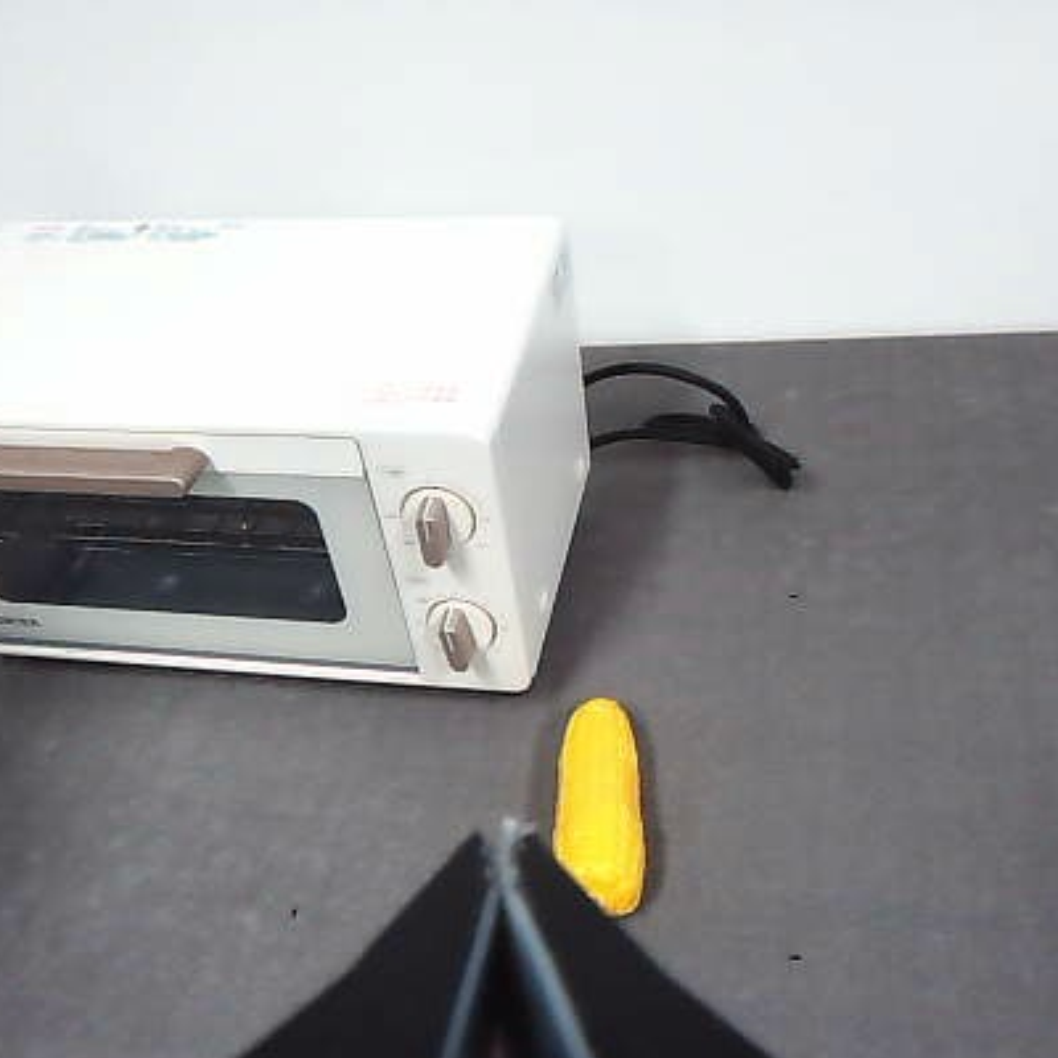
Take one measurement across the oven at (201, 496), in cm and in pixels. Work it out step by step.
Physical size ≈ 26.1 cm
Opposite edges: (201, 223), (201, 667)
Size in pixels = 667 − 223 = 444 px
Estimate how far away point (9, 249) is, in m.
0.711
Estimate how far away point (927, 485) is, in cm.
78.4
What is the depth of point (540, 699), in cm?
68.9
